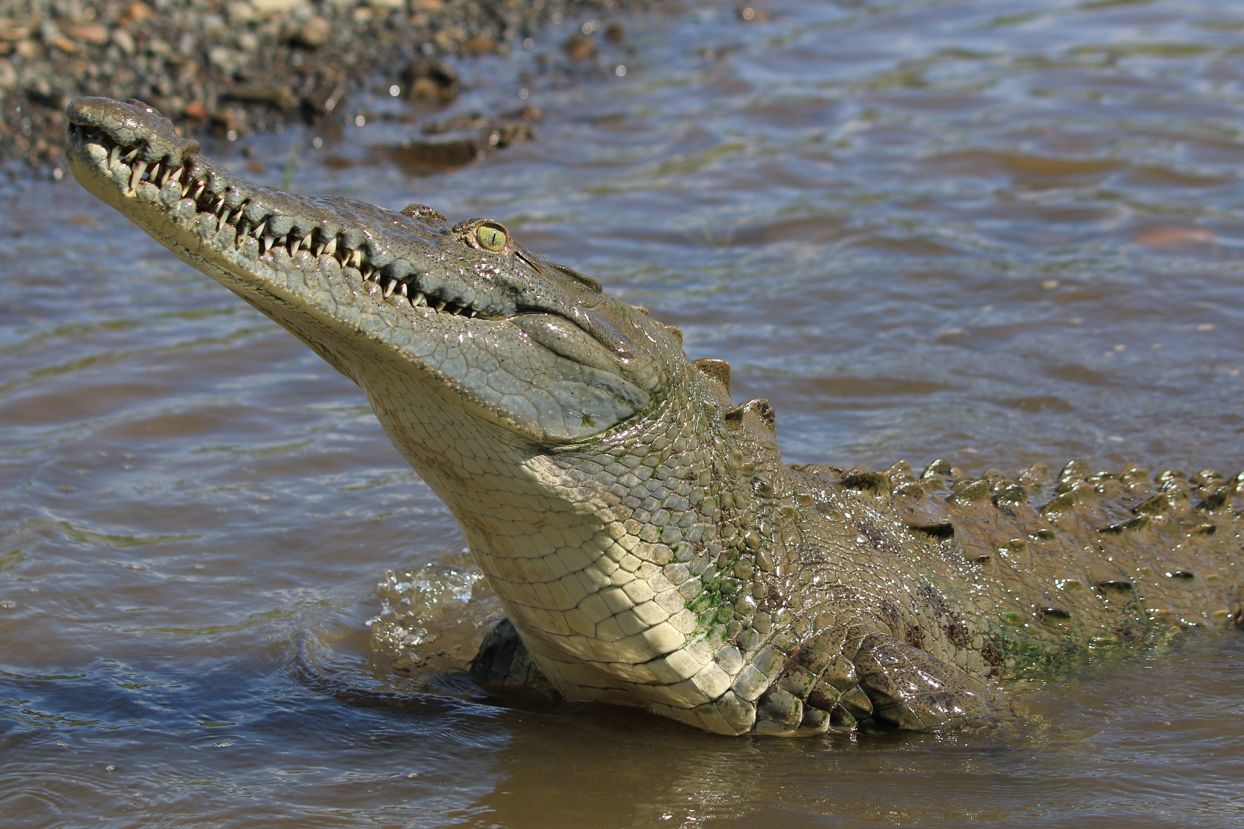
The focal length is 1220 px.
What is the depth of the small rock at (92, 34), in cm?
1017.2
